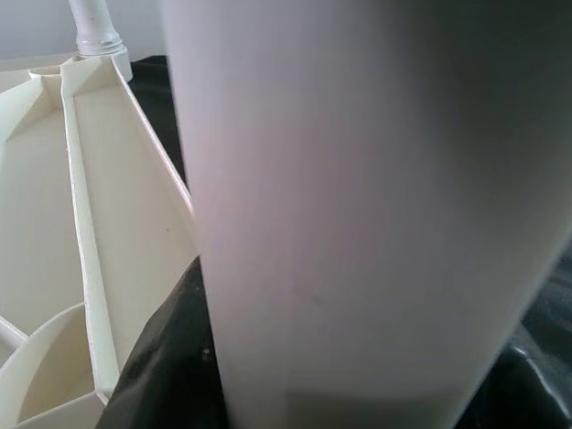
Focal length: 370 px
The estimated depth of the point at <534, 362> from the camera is 6.3 cm.
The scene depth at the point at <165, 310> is 6.5 cm.
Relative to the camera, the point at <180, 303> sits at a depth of 6.5 cm.
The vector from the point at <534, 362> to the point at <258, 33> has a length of 6.8 cm.
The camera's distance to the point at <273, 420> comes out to 6.1 cm.
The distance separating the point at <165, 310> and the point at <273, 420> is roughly 2.6 cm.
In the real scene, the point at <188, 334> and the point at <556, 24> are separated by 6.4 cm, point to point.
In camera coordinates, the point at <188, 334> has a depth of 6.0 cm.
